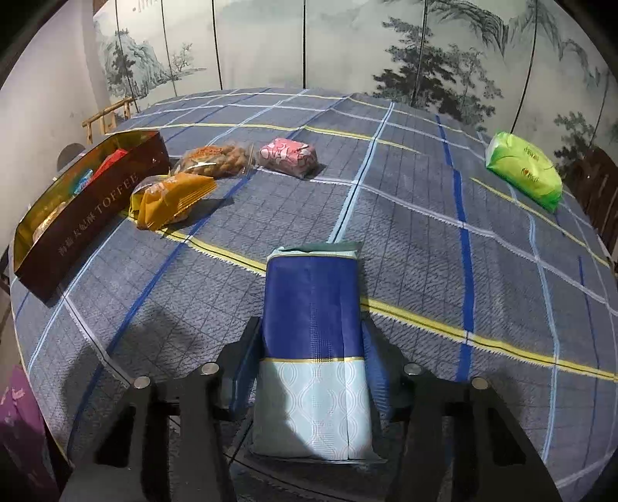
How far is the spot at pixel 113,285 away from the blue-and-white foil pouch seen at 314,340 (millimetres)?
approx 163 millimetres

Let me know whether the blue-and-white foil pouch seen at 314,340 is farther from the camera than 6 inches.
no

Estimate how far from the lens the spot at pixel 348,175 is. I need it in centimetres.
Its depth is about 21.8 centimetres.

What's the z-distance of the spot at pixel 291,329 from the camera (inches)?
The depth is 4.2 inches.

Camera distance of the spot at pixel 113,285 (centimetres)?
Estimated at 14.0 centimetres.

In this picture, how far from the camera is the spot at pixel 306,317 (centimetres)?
The camera is 11.1 centimetres from the spot at pixel 306,317.

